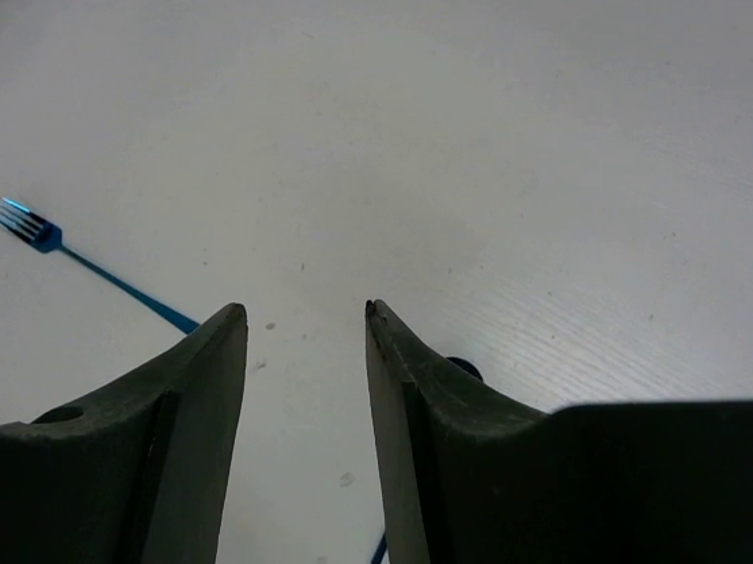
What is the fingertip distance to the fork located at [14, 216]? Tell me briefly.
From the end effector fingertips to the fork located at [14, 216] it is 36.4 centimeters.
